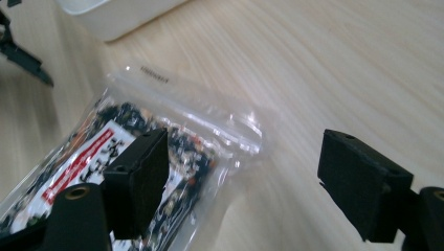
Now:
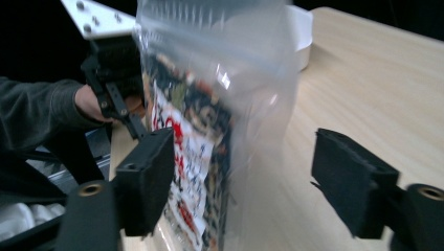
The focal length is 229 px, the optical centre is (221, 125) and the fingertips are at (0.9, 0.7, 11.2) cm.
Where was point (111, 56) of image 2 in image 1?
out of view
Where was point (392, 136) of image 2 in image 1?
[347, 74]
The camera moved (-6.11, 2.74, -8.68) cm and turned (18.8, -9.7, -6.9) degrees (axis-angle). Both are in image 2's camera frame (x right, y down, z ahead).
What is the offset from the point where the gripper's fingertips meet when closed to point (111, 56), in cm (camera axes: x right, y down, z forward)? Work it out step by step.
In image 1: out of view, so can't triangulate
Estimated depth ~ 25.0 cm
Right of the camera = (x - centre x) * depth / focal length = (111 - 221) * 25.0 / 229 = -12.0 cm
Down from the camera = (y - centre y) * depth / focal length = (56 - 125) * 25.0 / 229 = -7.5 cm
Offset = (right, down, depth) - fingertips = (-12.0, -7.5, 25.0) - (0.9, 0.7, 11.2) = (-12.9, -8.2, 13.8) cm
Would the fingertips close on that exact spot? no
